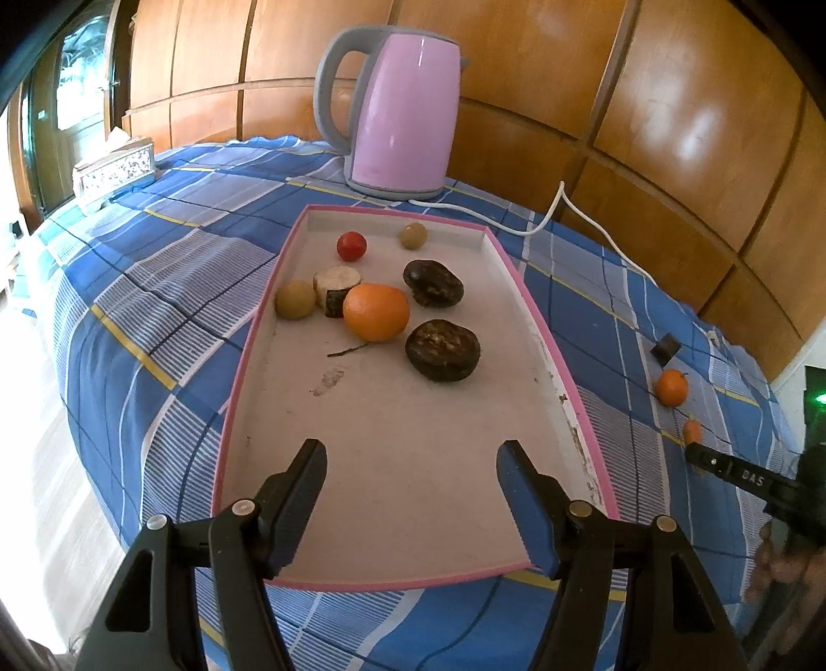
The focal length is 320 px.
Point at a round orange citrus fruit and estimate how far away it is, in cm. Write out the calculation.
Pixel: (377, 310)
Endpoints: (343, 312), (409, 312)
Size in the image = 409 - 343 = 66 px
Real size ≈ 4.0 cm
Depth = focal length · real size / size in the image = 320 · 4.0 / 66 = 19.4 cm
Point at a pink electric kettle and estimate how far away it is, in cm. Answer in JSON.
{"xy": [406, 96], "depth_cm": 28.3}
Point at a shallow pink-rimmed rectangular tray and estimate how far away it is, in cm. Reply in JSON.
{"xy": [411, 509], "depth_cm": 14.3}
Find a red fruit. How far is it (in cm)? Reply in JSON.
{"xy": [351, 245], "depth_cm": 25.3}
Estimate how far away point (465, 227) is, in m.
0.305
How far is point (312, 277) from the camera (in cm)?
24.1
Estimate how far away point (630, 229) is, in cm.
43.3
